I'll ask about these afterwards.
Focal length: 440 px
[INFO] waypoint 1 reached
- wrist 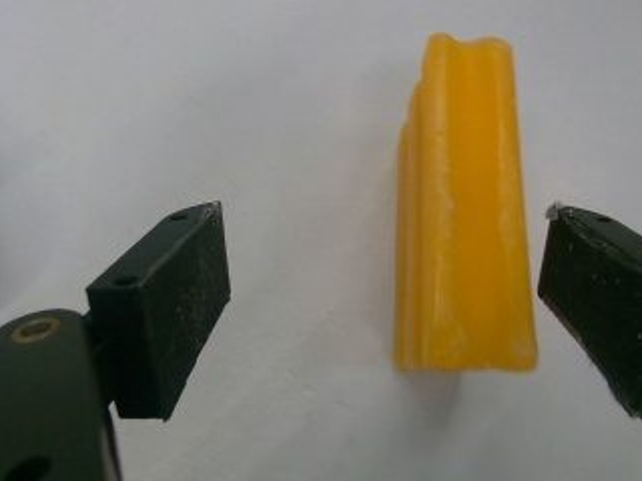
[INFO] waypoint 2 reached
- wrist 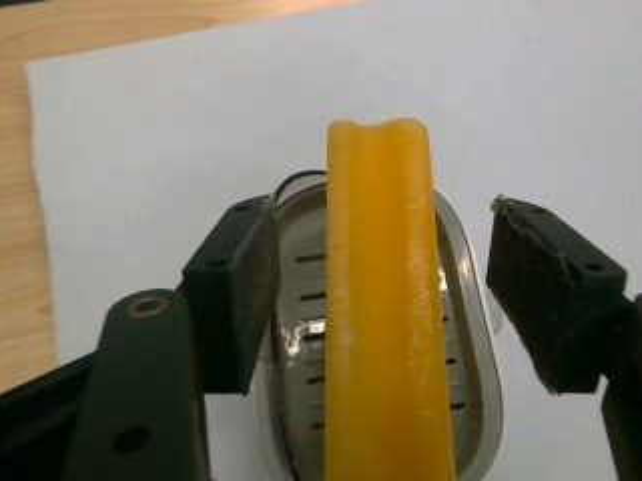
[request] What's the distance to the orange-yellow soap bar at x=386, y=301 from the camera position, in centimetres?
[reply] 9.4 cm
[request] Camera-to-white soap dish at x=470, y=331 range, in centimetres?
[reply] 14.8 cm
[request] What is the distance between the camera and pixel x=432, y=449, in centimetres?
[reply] 9.2 cm
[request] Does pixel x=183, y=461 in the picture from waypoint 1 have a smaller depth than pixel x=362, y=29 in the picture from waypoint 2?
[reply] yes
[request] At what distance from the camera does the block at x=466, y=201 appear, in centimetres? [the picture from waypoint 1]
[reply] 12.3 cm
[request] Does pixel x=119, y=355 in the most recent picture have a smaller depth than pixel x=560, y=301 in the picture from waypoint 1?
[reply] yes
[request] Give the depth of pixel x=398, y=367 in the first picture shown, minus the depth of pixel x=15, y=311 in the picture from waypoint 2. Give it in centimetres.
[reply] -4.2 cm
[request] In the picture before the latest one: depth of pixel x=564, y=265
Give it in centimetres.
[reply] 9.3 cm
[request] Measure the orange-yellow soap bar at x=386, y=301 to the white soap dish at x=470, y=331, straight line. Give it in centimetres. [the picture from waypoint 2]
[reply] 6.9 cm
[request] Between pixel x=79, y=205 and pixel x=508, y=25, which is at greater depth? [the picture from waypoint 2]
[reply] pixel x=508, y=25
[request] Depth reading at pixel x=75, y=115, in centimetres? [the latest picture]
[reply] 23.9 cm
